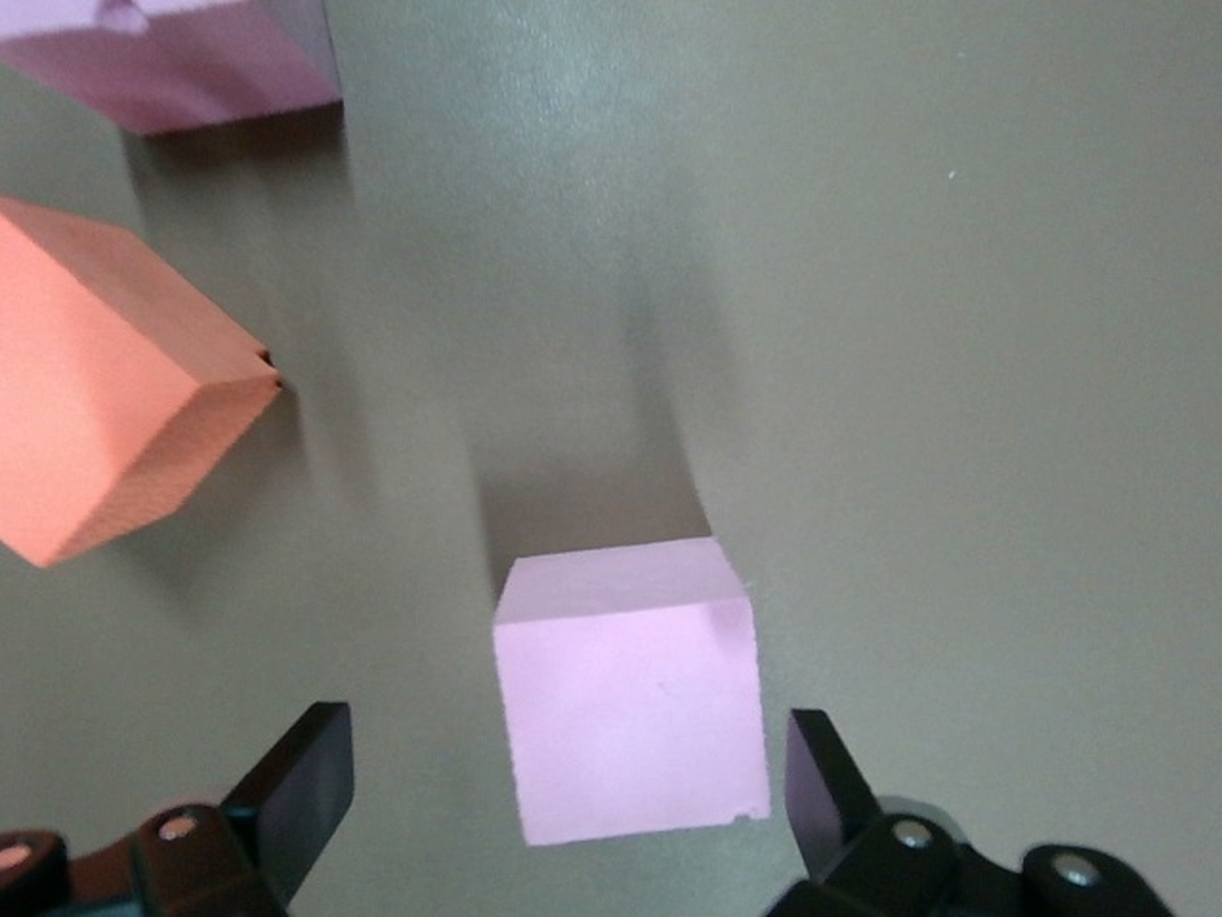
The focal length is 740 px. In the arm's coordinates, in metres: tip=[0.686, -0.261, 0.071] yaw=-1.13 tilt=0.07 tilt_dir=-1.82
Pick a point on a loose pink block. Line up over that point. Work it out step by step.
Loose pink block: at (631, 688)
Spot straight below the gripper: (570, 714)
Gap right in the picture ≈ 0.015 m
Gap up in the picture ≈ 0.006 m
Picture right, in the arm's axes = (cos(yaw), sin(yaw)) = (cos(-1.13), sin(-1.13)) = (0.427, -0.904)
Picture up, in the arm's axes = (-sin(yaw), cos(yaw)) = (0.904, 0.427)
Move = gap right × picture right + gap up × picture up = 0.015 × (0.427, -0.904) + 0.006 × (0.904, 0.427) = (0.012, -0.011) m
New position = tip + move = (0.686, -0.261) + (0.012, -0.011) = (0.698, -0.272) m
Distance to move = √(0.012² + (-0.011)²) = 0.016 m
Lined up to begin with (within 0.02 m)? 0.016 < 0.02, so yes
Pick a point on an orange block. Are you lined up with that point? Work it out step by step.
Orange block: at (105, 402)
Spot straight below the gripper: (570, 714)
Gap right in the picture ≈ -0.102 m
Gap up in the picture ≈ 0.078 m
Picture right, in the arm's axes = (cos(yaw), sin(yaw)) = (cos(-1.13), sin(-1.13)) = (0.427, -0.904)
Picture up, in the arm's axes = (-sin(yaw), cos(yaw)) = (0.904, 0.427)
Move = gap right × picture right + gap up × picture up = -0.102 × (0.427, -0.904) + 0.078 × (0.904, 0.427) = (0.027, 0.126) m
New position = tip + move = (0.686, -0.261) + (0.027, 0.126) = (0.713, -0.135) m
Distance to move = √(0.027² + 0.126²) = 0.129 m
Lined up (within 0.02 m)? 0.129 ≥ 0.02, so no
